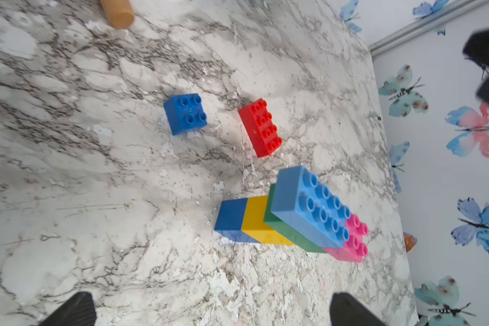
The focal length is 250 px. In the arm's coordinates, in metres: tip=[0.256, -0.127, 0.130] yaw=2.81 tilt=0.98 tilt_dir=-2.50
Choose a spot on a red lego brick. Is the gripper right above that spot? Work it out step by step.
Red lego brick: at (256, 118)
Spot straight below the gripper: (107, 272)
Gap right in the picture ≈ 0.154 m
Gap up in the picture ≈ 0.157 m
Picture right, in the arm's axes = (cos(yaw), sin(yaw)) = (cos(2.81), sin(2.81)) = (-0.946, 0.326)
Picture up, in the arm's axes = (-sin(yaw), cos(yaw)) = (-0.326, -0.946)
Move = gap right × picture right + gap up × picture up = 0.154 × (-0.946, 0.326) + 0.157 × (-0.326, -0.946) = (-0.197, -0.098) m
New position = tip + move = (0.256, -0.127) + (-0.197, -0.098) = (0.059, -0.225) m
Length of the move = √((-0.197)² + (-0.098)²) = 0.220 m
Lined up (within 0.02 m)? 0.220 ≥ 0.02, so no
